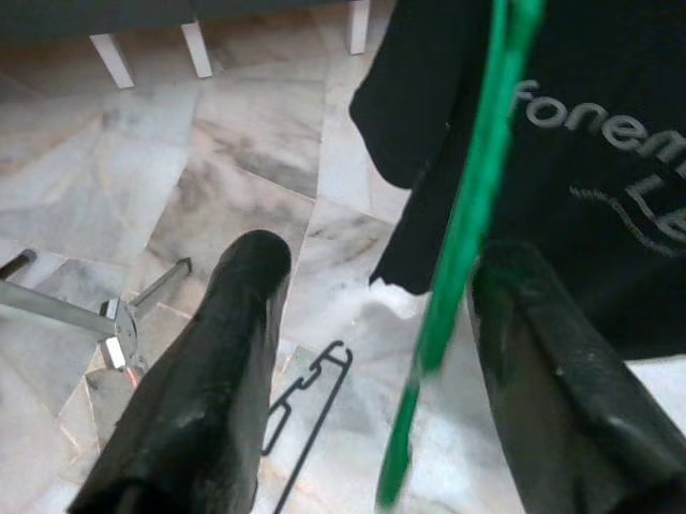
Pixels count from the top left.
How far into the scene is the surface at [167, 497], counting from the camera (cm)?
Close to 6.0 centimeters.
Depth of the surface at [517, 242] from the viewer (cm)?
Approximately 8.9 centimeters.
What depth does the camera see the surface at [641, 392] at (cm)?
Roughly 6.2 centimeters.
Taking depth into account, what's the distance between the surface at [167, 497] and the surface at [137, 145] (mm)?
About 1046 millimeters apart.
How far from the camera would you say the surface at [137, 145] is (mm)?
The camera is 964 millimeters from the surface at [137, 145].
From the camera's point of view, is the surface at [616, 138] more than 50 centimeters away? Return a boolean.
False
